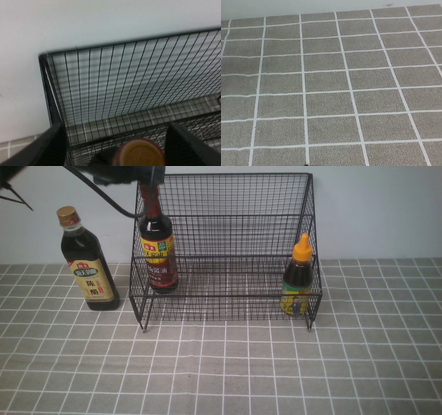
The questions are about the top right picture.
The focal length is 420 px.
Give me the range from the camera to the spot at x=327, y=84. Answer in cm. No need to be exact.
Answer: 44
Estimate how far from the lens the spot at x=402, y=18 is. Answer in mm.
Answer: 571
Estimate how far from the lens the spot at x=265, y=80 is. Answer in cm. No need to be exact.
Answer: 45
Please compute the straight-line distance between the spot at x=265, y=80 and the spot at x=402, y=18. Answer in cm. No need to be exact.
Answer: 22
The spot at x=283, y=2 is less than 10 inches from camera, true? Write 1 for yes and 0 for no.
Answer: 0
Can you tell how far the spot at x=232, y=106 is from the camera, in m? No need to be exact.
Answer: 0.41
